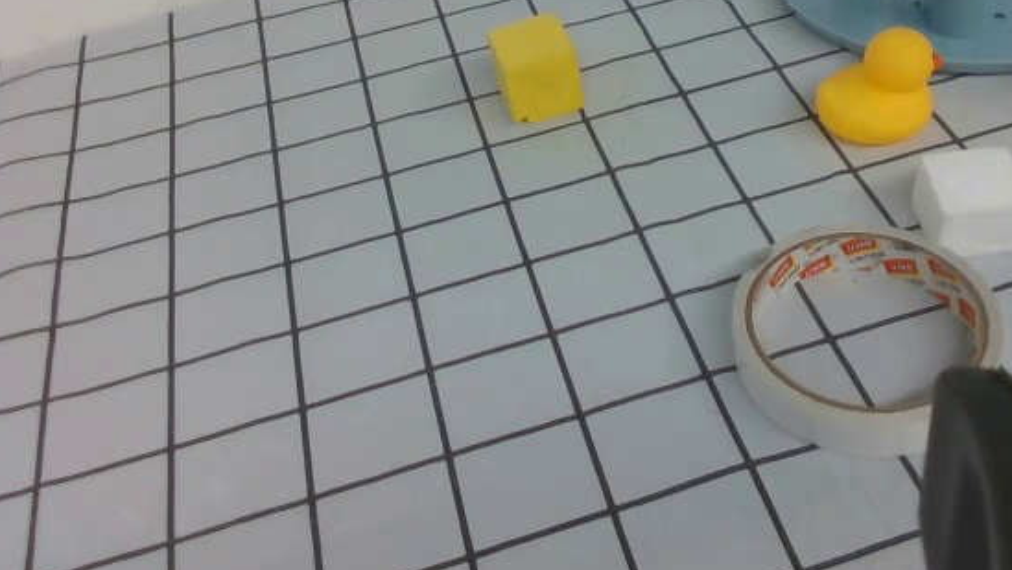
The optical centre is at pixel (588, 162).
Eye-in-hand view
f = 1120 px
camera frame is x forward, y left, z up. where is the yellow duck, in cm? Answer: 48.6, -12.5, 2.5
